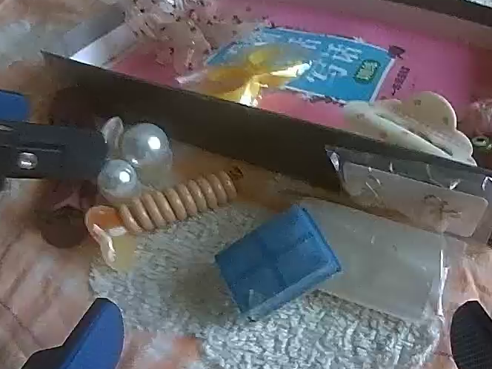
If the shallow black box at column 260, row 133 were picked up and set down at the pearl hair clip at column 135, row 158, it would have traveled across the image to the left.
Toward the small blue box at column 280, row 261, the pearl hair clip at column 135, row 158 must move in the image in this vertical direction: down.
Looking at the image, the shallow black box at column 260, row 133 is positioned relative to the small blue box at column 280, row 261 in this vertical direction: up.
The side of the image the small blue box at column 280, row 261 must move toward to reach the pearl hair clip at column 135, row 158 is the left.
